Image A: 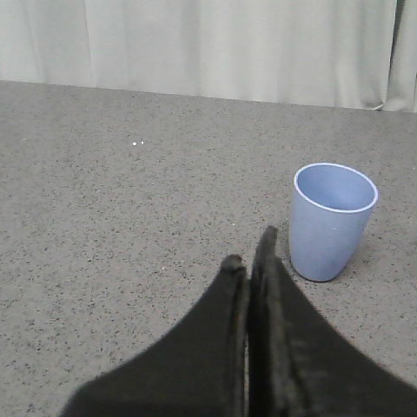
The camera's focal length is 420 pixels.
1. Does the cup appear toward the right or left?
Right.
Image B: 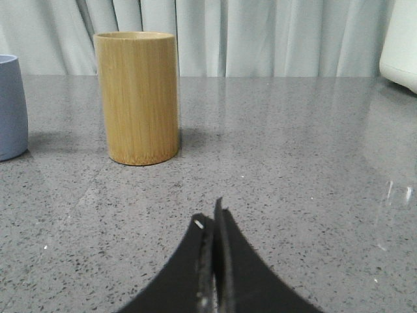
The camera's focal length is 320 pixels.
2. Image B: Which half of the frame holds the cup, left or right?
Left.
